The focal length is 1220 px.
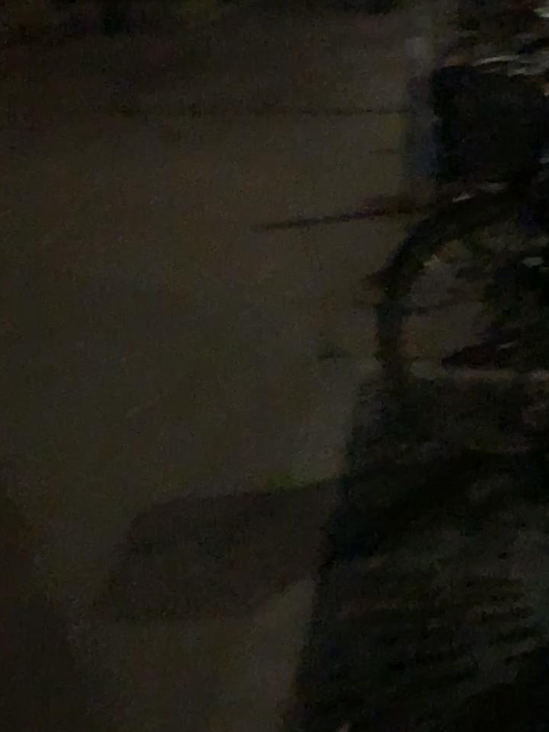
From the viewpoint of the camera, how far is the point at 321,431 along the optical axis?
3371 mm

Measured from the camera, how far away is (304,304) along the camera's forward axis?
4271mm

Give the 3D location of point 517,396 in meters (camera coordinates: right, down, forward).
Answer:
(0.68, 0.09, 3.41)

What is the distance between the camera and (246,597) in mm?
2642

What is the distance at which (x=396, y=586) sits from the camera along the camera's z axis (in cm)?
269

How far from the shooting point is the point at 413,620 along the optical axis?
2.58m

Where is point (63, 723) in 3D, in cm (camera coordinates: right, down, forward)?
(-37, 62, 226)

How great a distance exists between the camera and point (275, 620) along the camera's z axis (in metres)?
2.58

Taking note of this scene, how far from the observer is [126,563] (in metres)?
2.75

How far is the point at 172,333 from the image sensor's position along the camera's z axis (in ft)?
13.2

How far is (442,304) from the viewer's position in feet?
13.9
